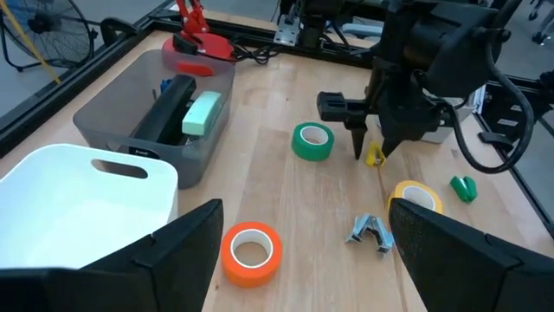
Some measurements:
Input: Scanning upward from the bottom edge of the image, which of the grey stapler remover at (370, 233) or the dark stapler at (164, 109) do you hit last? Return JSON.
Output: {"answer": "the dark stapler"}
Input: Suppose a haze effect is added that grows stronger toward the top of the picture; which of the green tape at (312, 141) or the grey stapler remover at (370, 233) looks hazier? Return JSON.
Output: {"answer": "the green tape"}
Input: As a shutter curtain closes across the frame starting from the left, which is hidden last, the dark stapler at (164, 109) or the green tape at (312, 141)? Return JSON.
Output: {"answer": "the green tape"}
